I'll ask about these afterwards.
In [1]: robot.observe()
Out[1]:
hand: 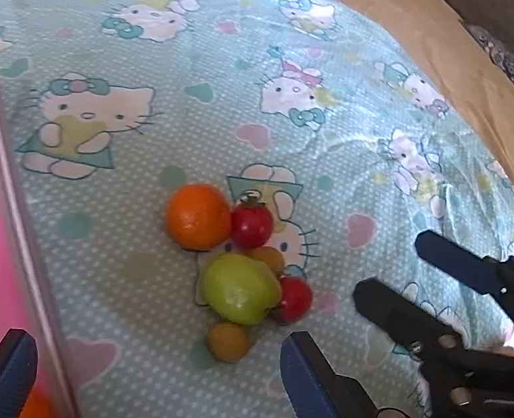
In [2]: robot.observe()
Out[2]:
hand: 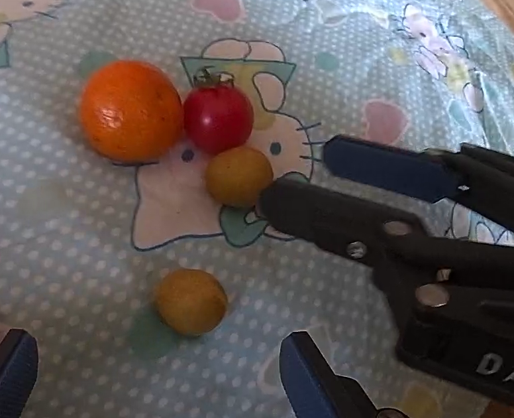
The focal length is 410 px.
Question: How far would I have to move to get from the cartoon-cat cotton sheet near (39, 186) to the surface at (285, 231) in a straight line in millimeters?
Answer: They're about 92 mm apart.

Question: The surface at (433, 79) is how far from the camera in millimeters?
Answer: I'd estimate 254 mm.

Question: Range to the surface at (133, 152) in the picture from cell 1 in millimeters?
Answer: It's 273 mm away.

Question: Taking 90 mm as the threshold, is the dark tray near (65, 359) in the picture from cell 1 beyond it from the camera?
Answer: Yes

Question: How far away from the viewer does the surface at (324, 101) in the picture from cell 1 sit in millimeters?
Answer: It's 408 mm away.

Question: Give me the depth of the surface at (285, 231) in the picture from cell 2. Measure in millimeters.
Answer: Estimated at 134 mm.

